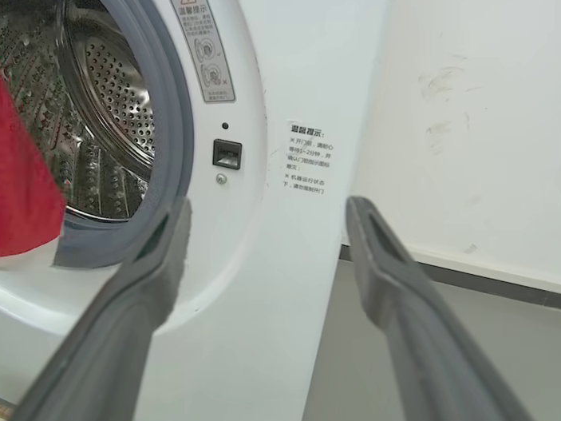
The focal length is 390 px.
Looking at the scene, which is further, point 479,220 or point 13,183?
point 479,220

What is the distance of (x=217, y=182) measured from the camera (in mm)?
315

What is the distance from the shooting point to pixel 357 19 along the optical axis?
222 millimetres

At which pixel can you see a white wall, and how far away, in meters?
(552, 101), 0.743 meters

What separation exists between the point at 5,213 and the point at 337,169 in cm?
23.9

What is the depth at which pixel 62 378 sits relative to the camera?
6.1 cm

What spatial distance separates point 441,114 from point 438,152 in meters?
0.081

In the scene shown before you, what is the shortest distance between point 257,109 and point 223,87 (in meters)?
0.030

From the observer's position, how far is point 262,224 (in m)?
0.301

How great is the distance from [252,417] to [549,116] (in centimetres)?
75.6

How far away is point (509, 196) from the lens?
2.757 feet

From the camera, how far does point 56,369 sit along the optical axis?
63mm

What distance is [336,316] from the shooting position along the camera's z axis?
827 millimetres

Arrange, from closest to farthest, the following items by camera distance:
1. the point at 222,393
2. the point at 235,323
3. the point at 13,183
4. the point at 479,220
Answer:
the point at 13,183, the point at 235,323, the point at 222,393, the point at 479,220

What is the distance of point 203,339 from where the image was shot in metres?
0.380

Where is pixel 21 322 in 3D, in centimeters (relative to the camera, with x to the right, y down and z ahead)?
(-30.5, 13.2, 44.7)

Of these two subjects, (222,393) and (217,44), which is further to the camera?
(222,393)

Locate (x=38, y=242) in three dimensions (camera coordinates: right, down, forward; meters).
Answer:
(-0.189, 0.025, 0.296)
